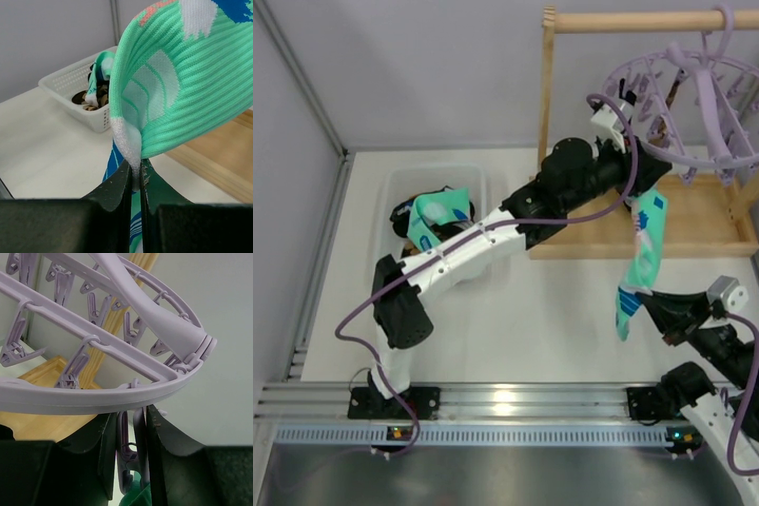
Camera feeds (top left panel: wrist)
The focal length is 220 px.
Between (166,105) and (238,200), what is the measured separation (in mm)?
395

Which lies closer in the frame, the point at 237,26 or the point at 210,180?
the point at 237,26

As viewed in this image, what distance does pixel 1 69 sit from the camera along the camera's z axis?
2.642ft

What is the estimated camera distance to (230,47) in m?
0.118

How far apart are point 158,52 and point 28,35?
839mm

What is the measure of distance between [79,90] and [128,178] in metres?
0.672

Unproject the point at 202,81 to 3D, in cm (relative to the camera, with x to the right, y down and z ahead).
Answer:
(4.2, -2.5, 11.7)

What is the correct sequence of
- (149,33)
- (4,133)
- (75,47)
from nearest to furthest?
(149,33) < (4,133) < (75,47)

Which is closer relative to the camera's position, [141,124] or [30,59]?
[141,124]

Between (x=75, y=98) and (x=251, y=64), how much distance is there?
0.630m

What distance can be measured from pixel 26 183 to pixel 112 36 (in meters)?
0.807

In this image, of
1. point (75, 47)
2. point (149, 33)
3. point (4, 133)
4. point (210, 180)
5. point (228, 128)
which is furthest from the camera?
point (75, 47)

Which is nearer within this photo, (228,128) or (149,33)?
(149,33)

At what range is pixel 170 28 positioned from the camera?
112mm

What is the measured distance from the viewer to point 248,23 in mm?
118

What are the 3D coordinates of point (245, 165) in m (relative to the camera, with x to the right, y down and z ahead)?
(0.275, 0.090, 0.480)

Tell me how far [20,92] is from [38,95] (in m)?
0.143

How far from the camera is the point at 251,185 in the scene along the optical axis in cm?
39.1

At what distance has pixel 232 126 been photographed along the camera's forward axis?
0.580 m

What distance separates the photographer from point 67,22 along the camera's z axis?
0.887 metres

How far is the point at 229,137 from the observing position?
55.0 cm

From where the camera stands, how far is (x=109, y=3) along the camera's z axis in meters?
0.973

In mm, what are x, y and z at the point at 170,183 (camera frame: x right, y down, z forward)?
(96, 125, 471)
